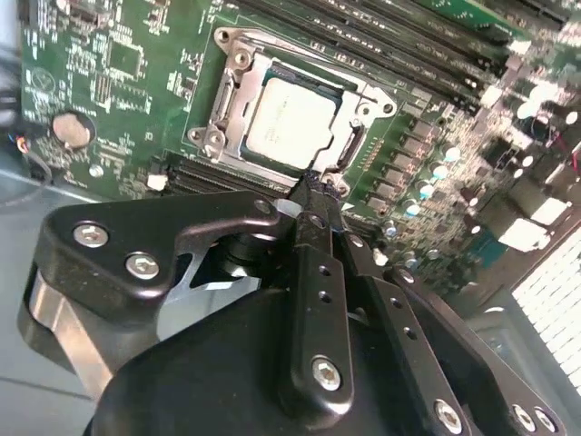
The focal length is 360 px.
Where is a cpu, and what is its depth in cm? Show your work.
Location: (290, 123)
Edges: (256, 111), (329, 139)
Span in pixels = sqrt((329 - 256)^2 + (139 - 111)^2) = 78 px
Physical span ≈ 4.2 cm
Distance = focal length * physical span / span in pixels = 360 * 4.2 / 78 = 19.4 cm
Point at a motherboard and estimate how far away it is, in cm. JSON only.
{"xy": [119, 100], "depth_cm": 19.8}
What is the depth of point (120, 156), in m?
0.22
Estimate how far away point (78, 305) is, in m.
0.07
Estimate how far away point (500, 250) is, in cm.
23.4
